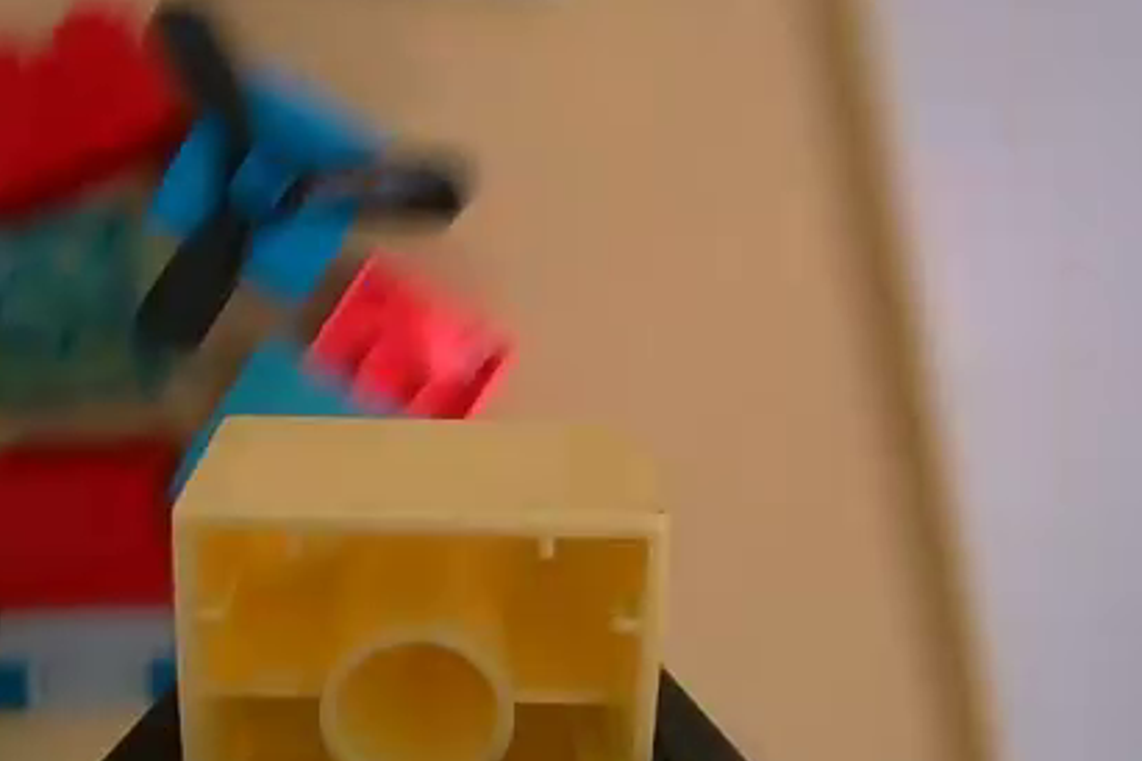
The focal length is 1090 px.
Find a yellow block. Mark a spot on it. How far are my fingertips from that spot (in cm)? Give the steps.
Where the fingertips would meet: at (415, 729), depth ≈ 9.5 cm
Yellow block: at (429, 470), depth ≈ 8.3 cm
Forward = object depth − fingertip depth = 8.3 − 9.5 = -1.2 cm
Right of the fingertips ≈ 0.1 cm
Down from the fingertips ≈ -2.4 cm
Total distance = √(forward² + right² + down²) = √((-1.2)² + 0.1² + (-2.4)²) = 2.7 cm
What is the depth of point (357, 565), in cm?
7.7
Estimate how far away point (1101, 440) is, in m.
0.216
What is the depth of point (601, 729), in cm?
7.9
